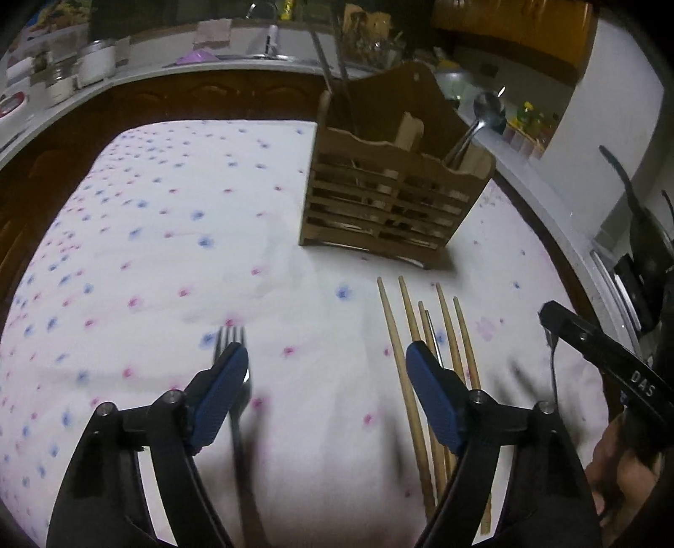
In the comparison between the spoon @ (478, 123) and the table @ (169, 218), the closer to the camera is the spoon.
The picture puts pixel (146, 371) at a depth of 5.6 inches.
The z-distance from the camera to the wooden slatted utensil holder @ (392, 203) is 8.0 inches.
